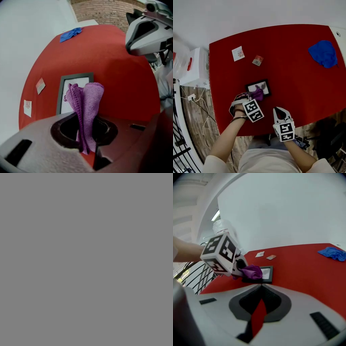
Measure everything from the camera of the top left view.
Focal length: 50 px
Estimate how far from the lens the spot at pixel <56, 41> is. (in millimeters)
about 370 mm
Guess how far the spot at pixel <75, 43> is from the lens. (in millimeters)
about 264 mm
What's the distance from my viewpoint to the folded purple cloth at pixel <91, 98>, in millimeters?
about 86 mm
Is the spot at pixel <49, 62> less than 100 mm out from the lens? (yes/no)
no
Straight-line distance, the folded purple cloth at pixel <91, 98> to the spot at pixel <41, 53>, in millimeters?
about 655 mm
